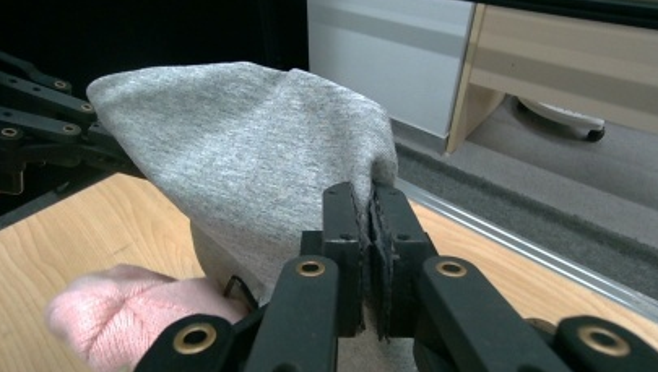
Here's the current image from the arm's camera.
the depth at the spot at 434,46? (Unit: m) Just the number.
1.27
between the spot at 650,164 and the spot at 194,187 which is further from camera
spot at 650,164
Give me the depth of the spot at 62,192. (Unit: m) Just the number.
1.29
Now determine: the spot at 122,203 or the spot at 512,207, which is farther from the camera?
spot at 512,207
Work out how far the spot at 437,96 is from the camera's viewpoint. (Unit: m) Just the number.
1.37
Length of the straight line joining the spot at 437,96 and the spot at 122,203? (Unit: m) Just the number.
1.20
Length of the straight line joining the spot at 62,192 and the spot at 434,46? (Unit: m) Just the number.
1.46
